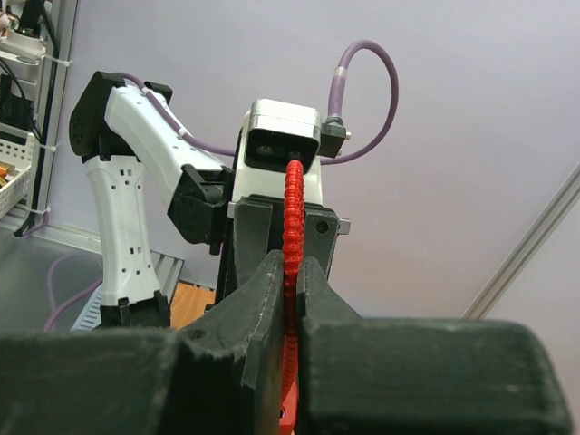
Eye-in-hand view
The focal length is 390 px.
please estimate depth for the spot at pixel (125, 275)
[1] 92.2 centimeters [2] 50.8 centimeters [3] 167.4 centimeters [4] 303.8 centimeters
[2] 50.8 centimeters
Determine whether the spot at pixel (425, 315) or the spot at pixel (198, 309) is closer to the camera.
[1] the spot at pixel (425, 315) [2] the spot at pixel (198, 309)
[2] the spot at pixel (198, 309)
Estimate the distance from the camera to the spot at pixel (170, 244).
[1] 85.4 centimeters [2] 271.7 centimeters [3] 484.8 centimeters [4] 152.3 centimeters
[1] 85.4 centimeters
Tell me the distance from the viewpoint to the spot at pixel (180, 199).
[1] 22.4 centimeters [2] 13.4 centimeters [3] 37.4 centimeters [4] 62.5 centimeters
[3] 37.4 centimeters
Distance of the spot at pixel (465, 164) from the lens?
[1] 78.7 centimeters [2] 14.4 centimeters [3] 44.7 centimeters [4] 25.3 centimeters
[1] 78.7 centimeters
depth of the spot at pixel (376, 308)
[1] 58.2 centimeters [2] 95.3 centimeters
[2] 95.3 centimeters
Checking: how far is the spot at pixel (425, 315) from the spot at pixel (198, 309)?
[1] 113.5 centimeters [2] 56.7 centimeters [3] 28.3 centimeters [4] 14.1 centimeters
[2] 56.7 centimeters
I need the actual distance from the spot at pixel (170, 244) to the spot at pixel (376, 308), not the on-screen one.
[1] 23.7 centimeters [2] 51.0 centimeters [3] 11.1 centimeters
[2] 51.0 centimeters
